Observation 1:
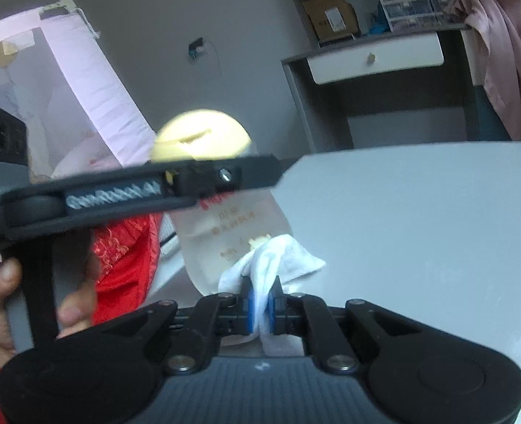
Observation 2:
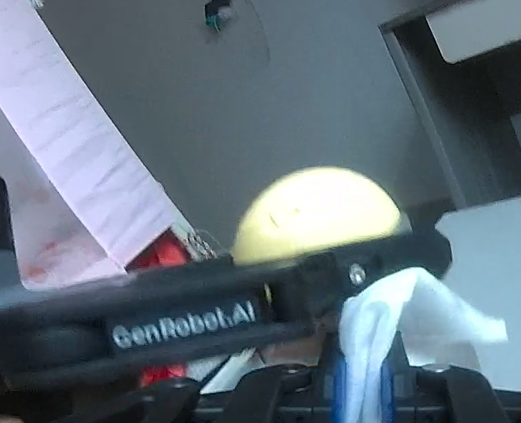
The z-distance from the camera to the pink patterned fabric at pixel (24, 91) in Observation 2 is 68.1 cm.
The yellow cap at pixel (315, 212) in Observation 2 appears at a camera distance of 17.1 cm.
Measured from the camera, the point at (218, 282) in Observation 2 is 12.8 cm away.
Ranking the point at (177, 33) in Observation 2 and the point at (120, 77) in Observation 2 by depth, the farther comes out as the point at (120, 77) in Observation 2.
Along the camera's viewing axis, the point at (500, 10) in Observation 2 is 100.7 cm out.
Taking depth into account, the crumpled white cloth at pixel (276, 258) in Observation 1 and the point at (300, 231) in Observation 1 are 14.2 cm apart.
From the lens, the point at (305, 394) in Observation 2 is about 9.3 cm away.
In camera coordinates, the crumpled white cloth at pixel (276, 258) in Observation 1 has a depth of 12.9 cm.
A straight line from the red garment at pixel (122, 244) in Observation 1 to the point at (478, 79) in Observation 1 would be 126.7 cm long.
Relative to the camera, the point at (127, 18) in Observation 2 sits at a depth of 244.3 cm.
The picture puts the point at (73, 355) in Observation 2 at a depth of 11.8 cm.
